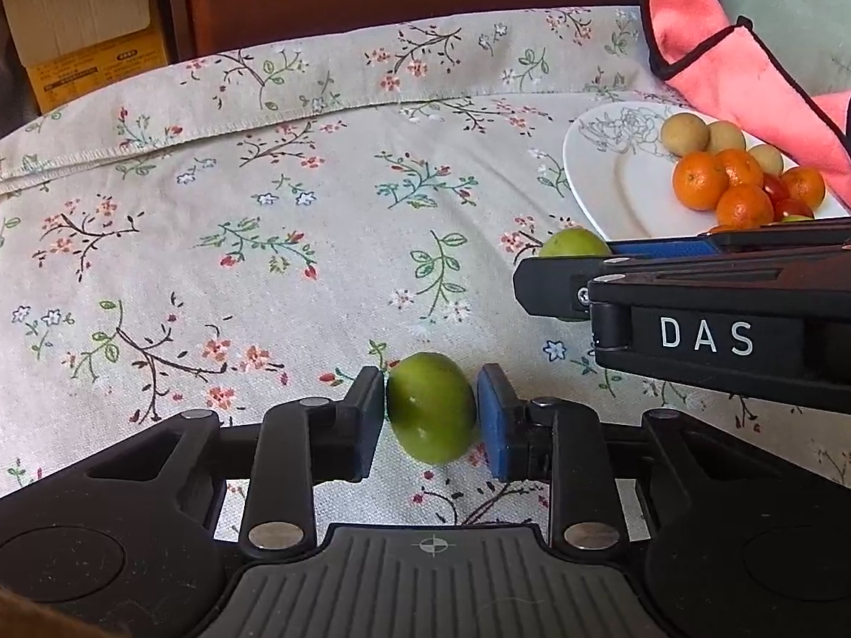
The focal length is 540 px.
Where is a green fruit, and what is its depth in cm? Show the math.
Position in the image: (428, 389)
Edges: (431, 352), (431, 464)
Apparent size = 464 − 352 = 112 px
Physical size ≈ 3.2 cm
Depth = focal length × physical size ÷ apparent size = 540 × 3.2 ÷ 112 = 15.4 cm
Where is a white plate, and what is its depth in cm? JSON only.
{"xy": [617, 165], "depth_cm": 27.6}
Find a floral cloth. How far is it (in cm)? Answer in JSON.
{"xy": [224, 233], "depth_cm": 22.2}
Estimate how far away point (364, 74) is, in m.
0.292
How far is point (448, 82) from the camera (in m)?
0.315
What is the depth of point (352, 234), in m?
0.226
